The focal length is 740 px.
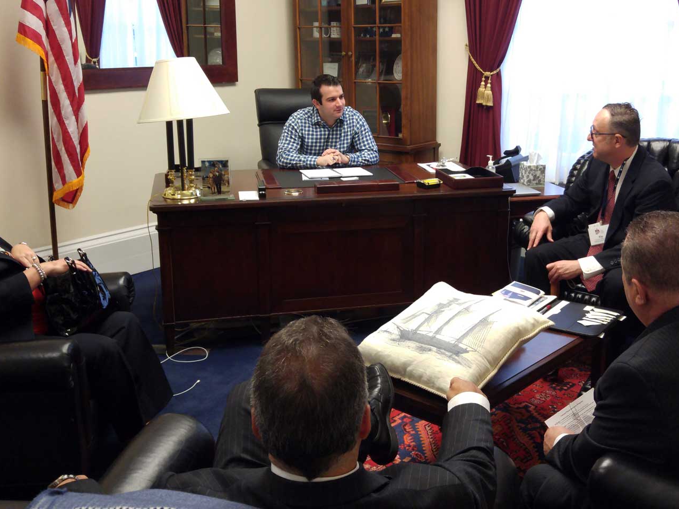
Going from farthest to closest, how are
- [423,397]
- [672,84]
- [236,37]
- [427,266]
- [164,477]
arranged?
[236,37] → [672,84] → [427,266] → [423,397] → [164,477]

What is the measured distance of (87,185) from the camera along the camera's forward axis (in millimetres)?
4630

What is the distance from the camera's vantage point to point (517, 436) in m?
2.73

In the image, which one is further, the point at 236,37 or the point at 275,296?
the point at 236,37

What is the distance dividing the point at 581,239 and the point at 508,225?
1.26 ft

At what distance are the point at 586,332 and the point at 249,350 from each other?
173 cm

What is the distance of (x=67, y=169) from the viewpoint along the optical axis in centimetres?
408

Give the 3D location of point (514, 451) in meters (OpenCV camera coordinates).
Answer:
(0.63, 0.71, 2.63)

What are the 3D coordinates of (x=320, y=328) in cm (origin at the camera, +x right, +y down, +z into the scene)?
(-3, 13, 127)

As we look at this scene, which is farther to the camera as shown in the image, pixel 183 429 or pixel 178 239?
pixel 178 239

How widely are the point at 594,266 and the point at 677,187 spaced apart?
68 centimetres

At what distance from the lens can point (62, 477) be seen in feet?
4.87

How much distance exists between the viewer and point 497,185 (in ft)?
11.9

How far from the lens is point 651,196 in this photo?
3.13m

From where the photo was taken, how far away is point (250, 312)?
3573 millimetres

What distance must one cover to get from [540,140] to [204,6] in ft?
8.28

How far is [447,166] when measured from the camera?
4017 millimetres

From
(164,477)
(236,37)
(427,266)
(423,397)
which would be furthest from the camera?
(236,37)

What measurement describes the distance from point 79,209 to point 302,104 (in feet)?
5.08

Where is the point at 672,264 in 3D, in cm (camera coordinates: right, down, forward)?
(74, 2, 159)

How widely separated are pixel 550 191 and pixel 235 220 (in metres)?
1.79

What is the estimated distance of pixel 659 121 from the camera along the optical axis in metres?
4.55

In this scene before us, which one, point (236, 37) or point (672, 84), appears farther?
point (236, 37)
